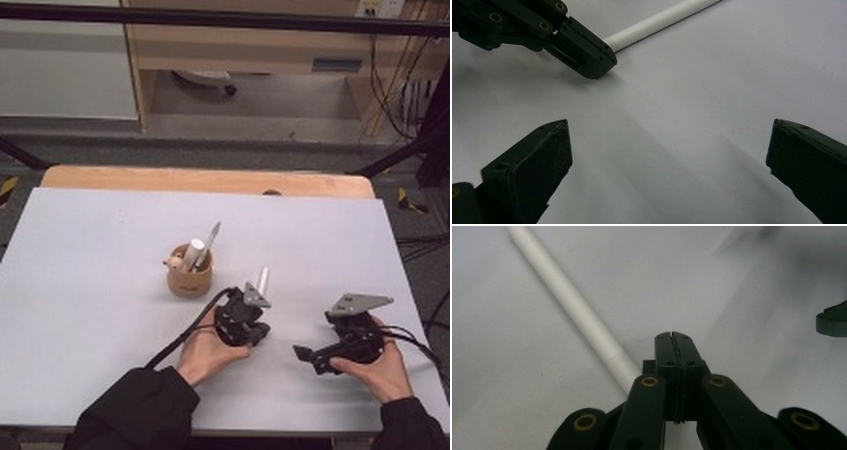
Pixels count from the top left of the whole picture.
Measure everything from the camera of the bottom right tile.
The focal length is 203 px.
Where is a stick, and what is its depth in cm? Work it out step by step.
Location: (573, 310)
Opposite edges: (565, 311), (583, 298)
Size in pixels = √((583 − 565)² + (311 − 298)²) = 22 px
Physical size ≈ 1.3 cm
Distance = focal length × physical size / size in pixels = 203 × 1.3 / 22 = 12.0 cm
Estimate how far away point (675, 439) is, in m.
0.099
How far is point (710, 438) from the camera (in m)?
0.066
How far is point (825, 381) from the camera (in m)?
0.120
